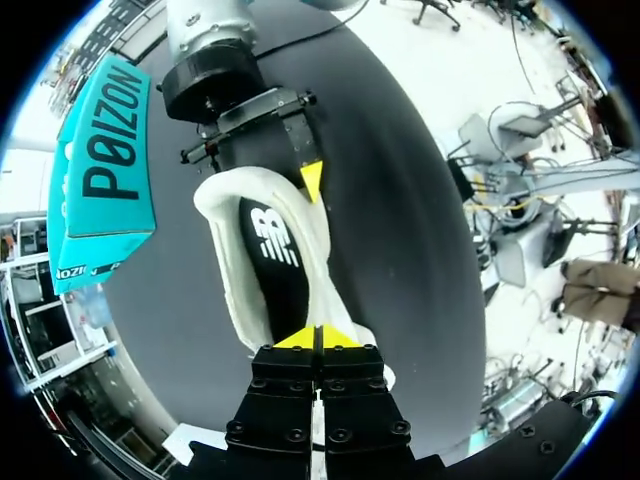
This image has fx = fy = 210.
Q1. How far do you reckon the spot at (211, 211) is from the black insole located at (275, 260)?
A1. Approx. 7.9 cm.

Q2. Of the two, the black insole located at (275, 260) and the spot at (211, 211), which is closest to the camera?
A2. The spot at (211, 211).

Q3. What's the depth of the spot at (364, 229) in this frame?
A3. Approx. 21.5 cm.

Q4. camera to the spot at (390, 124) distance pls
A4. Approx. 20.3 cm.

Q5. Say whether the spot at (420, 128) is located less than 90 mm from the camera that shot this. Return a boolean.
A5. False

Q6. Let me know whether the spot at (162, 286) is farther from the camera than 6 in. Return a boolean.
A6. True

